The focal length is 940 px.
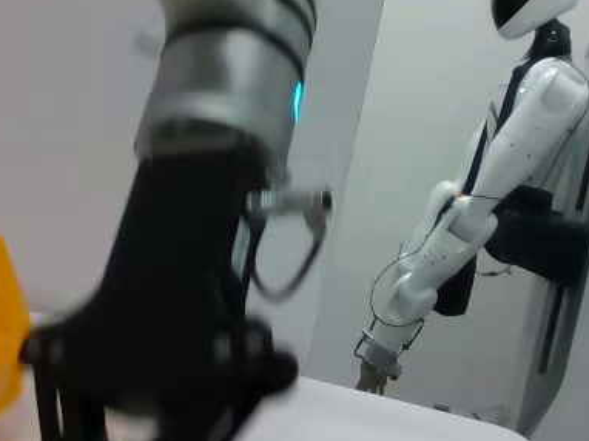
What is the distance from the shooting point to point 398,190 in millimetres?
2386

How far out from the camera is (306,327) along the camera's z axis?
2.734 ft

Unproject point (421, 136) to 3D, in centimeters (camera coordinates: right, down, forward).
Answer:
(32.0, -21.2, 236.5)

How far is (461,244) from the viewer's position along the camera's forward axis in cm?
176.3

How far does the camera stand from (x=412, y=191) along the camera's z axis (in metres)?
2.382

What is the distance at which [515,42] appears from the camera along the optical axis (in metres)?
2.314

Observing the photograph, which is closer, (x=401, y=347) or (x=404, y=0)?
(x=401, y=347)

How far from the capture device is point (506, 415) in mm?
2057

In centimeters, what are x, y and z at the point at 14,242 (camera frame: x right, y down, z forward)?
(-25.3, 2.0, 84.5)

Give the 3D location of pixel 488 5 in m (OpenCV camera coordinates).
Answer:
(0.477, -0.532, 2.318)

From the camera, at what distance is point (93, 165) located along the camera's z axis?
2.729 ft

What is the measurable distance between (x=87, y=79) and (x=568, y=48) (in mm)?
1339

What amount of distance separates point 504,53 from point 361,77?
5.285 ft

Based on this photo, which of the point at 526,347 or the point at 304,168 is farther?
the point at 526,347

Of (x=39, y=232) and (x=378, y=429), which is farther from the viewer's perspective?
(x=39, y=232)

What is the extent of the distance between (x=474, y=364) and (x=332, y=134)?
152.9 centimetres

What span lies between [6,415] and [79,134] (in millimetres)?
310

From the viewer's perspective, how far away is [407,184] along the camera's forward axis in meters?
2.381

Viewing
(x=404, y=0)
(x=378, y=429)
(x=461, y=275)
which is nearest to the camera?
(x=378, y=429)

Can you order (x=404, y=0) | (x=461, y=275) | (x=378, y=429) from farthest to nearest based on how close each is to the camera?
(x=404, y=0) > (x=461, y=275) > (x=378, y=429)

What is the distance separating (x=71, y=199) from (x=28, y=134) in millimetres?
70

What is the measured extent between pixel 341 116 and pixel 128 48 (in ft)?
0.646

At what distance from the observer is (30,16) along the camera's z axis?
822mm
